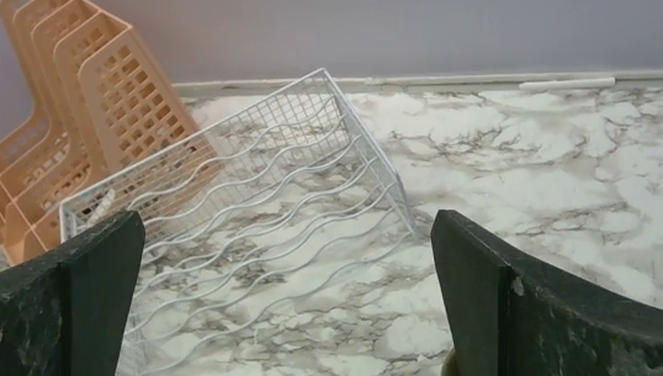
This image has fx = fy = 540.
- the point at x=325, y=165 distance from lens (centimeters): 76
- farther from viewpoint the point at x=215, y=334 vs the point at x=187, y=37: point at x=187, y=37
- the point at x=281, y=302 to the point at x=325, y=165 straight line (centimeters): 21
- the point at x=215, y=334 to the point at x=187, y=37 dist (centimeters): 50
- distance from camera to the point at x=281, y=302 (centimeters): 66
